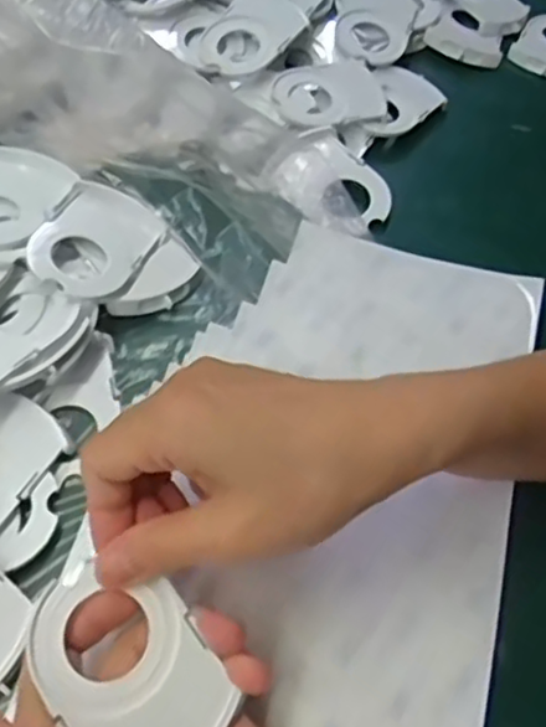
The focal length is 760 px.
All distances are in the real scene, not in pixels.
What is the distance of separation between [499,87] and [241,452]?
1.263 ft

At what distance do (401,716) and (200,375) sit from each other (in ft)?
0.500

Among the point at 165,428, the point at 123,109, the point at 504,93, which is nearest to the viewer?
the point at 165,428

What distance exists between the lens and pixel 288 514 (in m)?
0.265

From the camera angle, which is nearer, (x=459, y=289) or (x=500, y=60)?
(x=459, y=289)

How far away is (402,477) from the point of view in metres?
0.276

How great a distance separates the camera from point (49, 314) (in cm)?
38.1

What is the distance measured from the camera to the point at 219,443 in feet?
0.880

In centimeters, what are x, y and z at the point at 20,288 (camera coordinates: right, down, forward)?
(-13.1, -3.9, 39.1)

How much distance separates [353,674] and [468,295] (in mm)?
192

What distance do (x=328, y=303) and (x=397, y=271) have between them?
0.045 metres

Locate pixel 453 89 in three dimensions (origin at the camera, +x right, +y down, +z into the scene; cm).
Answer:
(12.8, -19.3, 51.4)

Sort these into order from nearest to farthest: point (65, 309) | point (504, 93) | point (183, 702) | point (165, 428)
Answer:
point (165, 428), point (183, 702), point (65, 309), point (504, 93)

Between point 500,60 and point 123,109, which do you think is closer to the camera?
point 123,109

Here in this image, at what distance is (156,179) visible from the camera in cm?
43.0

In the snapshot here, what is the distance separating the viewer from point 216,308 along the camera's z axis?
0.422 m

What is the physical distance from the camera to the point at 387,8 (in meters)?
0.530

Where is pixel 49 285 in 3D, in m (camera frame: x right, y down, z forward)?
(-0.114, -0.040, 0.386)

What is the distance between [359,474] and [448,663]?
103 mm

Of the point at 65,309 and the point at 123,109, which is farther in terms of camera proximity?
the point at 123,109

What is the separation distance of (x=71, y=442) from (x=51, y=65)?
0.227 metres

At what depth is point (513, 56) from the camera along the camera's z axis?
53.5 cm

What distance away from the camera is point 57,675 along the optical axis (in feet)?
0.926
